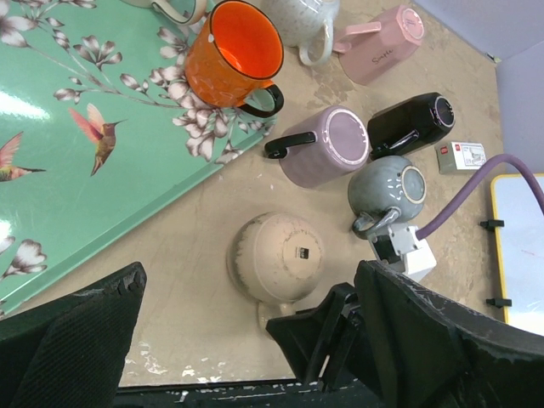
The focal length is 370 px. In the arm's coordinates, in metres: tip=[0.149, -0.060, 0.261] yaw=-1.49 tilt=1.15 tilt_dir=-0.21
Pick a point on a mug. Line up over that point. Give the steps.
Mug: pixel (243, 30)
Where the gripper would land: (128, 284)
Offset right in the image ≈ 0.082 m
Offset up in the image ≈ 0.277 m
Image right, in the arm's axes = (cos(yaw), sin(yaw)) = (cos(-1.49), sin(-1.49)) = (0.081, -0.997)
Image up, in the arm's axes = (-sin(yaw), cos(yaw)) = (0.997, 0.081)
Move = offset right × image right + offset up × image up = 0.082 × (0.081, -0.997) + 0.277 × (0.997, 0.081) = (0.283, -0.059) m
New position = tip + move = (0.149, -0.060) + (0.283, -0.059) = (0.432, -0.119) m
Distance to move = √(0.283² + (-0.059)²) = 0.289 m
Lined up before the move (within 0.02 m)? 0.289 ≥ 0.02, so no
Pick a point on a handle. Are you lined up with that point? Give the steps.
Handle: pixel (275, 148)
Where the gripper would land: (128, 284)
Offset right in the image ≈ 0.143 m
Offset up in the image ≈ 0.160 m
Image right, in the arm's axes = (cos(yaw), sin(yaw)) = (cos(-1.49), sin(-1.49)) = (0.081, -0.997)
Image up, in the arm's axes = (-sin(yaw), cos(yaw)) = (0.997, 0.081)
Move = offset right × image right + offset up × image up = 0.143 × (0.081, -0.997) + 0.160 × (0.997, 0.081) = (0.171, -0.130) m
New position = tip + move = (0.149, -0.060) + (0.171, -0.130) = (0.320, -0.190) m
Distance to move = √(0.171² + (-0.130)²) = 0.215 m
Lined up (within 0.02 m)? 0.215 ≥ 0.02, so no
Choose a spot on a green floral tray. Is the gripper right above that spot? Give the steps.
Green floral tray: pixel (55, 99)
Where the gripper would land: (128, 284)
Offset right in the image ≈ -0.084 m
Offset up in the image ≈ 0.170 m
Image right, in the arm's axes = (cos(yaw), sin(yaw)) = (cos(-1.49), sin(-1.49)) = (0.081, -0.997)
Image up, in the arm's axes = (-sin(yaw), cos(yaw)) = (0.997, 0.081)
Move = offset right × image right + offset up × image up = -0.084 × (0.081, -0.997) + 0.170 × (0.997, 0.081) = (0.163, 0.098) m
New position = tip + move = (0.149, -0.060) + (0.163, 0.098) = (0.312, 0.038) m
Distance to move = √(0.163² + 0.098²) = 0.190 m
Lined up (within 0.02 m)? 0.190 ≥ 0.02, so no
